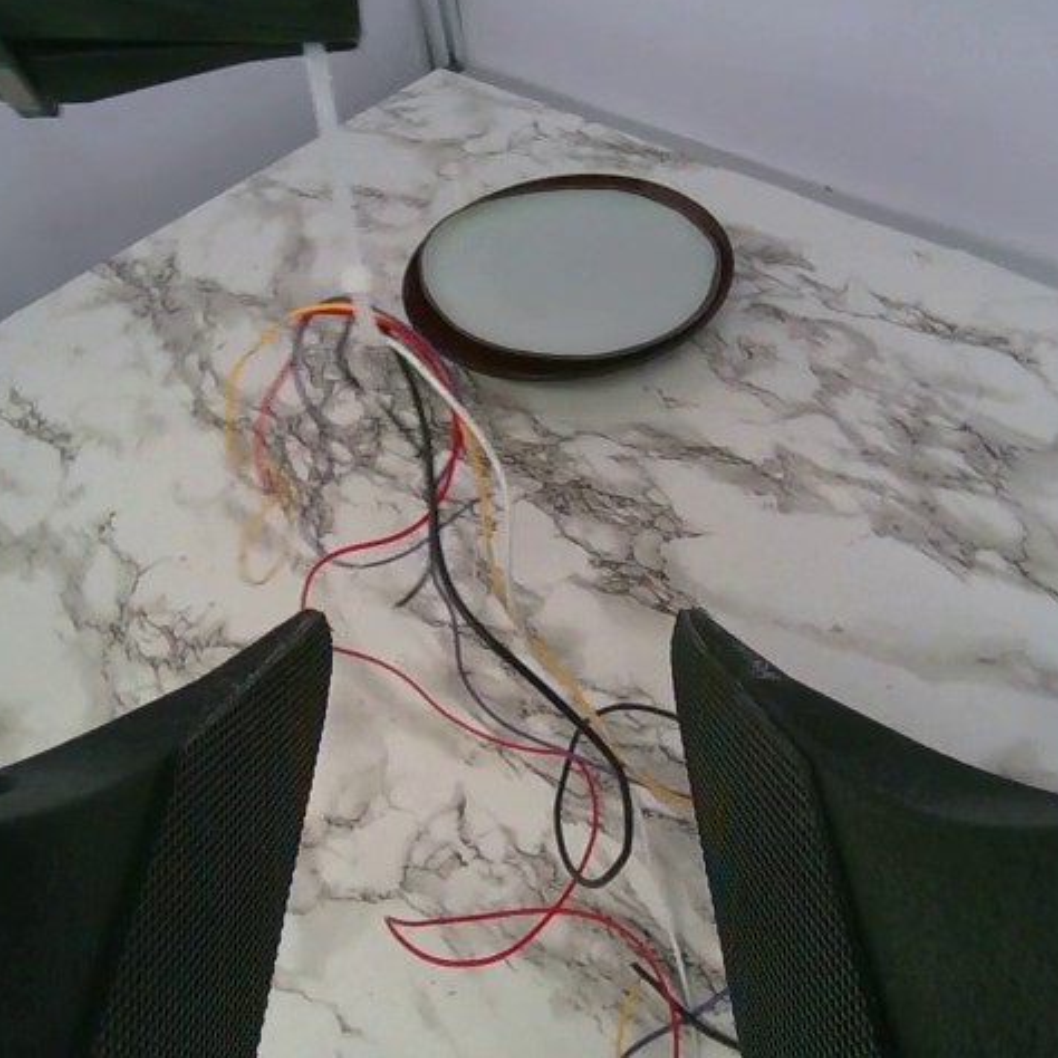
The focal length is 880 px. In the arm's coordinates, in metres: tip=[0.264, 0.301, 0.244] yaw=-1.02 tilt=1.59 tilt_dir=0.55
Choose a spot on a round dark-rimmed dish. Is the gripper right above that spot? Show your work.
Round dark-rimmed dish: pixel (514, 360)
Going straight down, the gripper lands at: (599, 977)
Error right in the picture ~ -0.025 m
Error up in the picture ~ 0.311 m
Picture right, in the arm's axes = (cos(yaw), sin(yaw)) = (cos(-1.02), sin(-1.02)) = (0.523, -0.852)
Picture up, in the arm's axes = (-sin(yaw), cos(yaw)) = (0.852, 0.523)
Move = error right * picture right + error up * picture up = -0.025 * (0.523, -0.852) + 0.311 * (0.852, 0.523) = (0.252, 0.184) m
New position = tip + move = (0.264, 0.301) + (0.252, 0.184) = (0.516, 0.485) m
Length of the move = sqrt(0.252**2 + 0.184**2) = 0.312 m
Lined up (within 0.02 m)? 0.312 >= 0.02, so no
